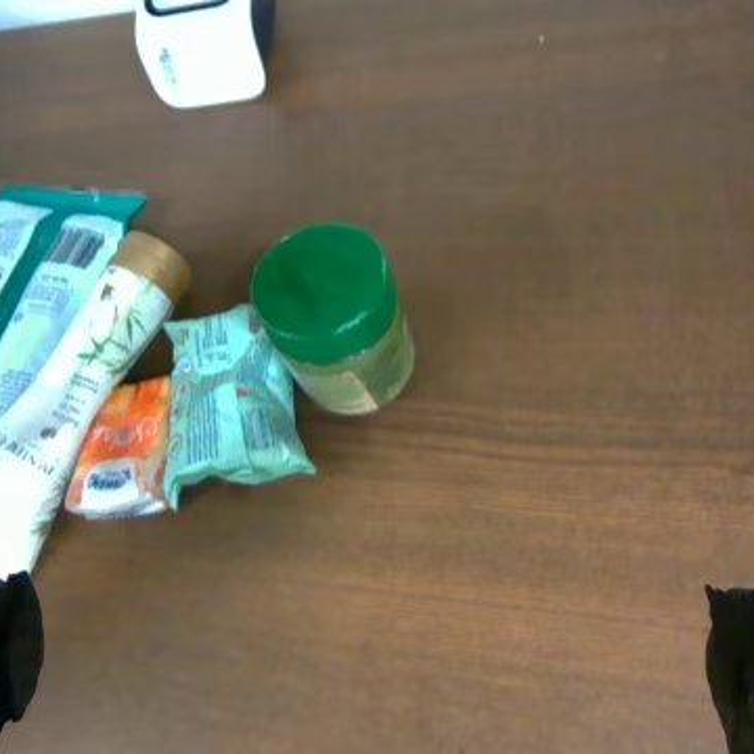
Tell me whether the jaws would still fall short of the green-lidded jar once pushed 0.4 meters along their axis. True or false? False
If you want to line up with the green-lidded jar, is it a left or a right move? Left
